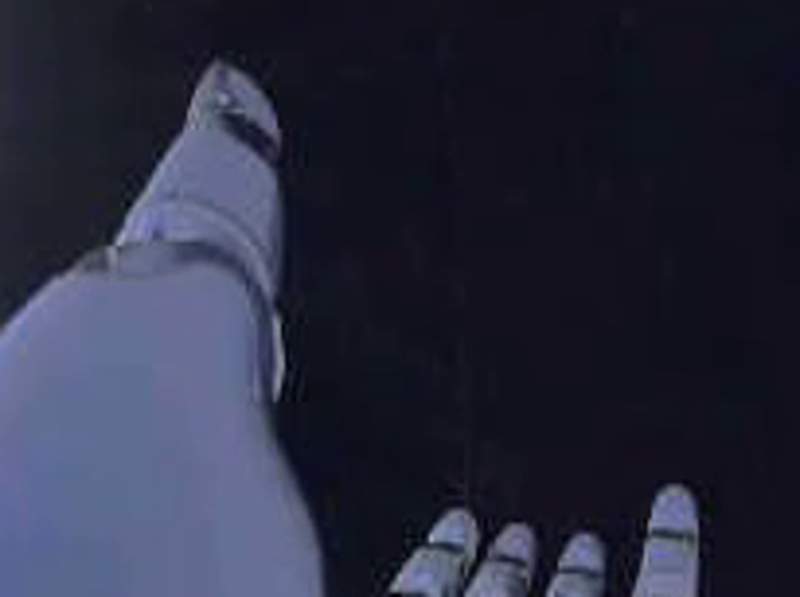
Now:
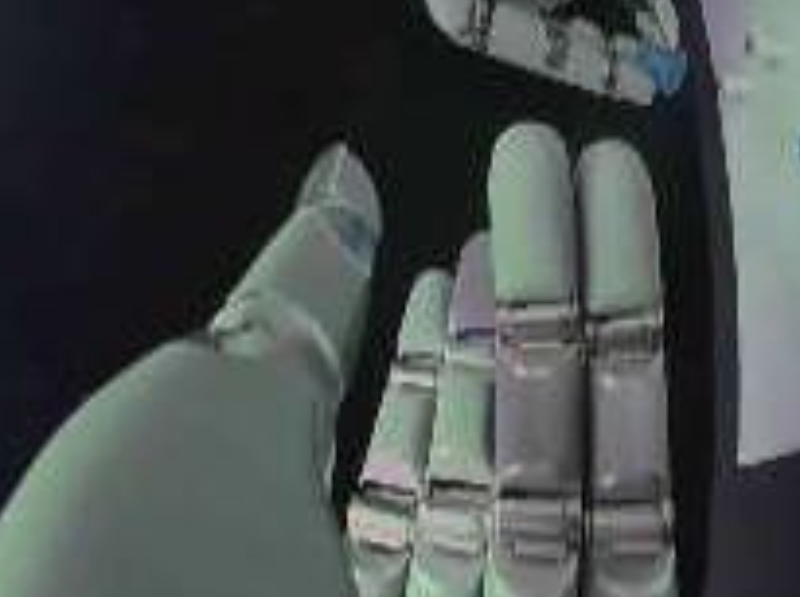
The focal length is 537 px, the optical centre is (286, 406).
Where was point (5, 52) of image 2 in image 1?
[4, 46]
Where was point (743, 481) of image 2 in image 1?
out of view
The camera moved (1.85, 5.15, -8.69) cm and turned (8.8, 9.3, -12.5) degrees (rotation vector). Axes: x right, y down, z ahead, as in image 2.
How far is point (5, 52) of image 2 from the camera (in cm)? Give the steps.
Match in image 1: (4, 46)
Lens distortion: too large to triangulate
Depth: about 116.4 cm
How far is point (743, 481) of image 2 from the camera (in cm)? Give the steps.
Match in image 1: out of view, so can't triangulate
Depth: about 20.6 cm
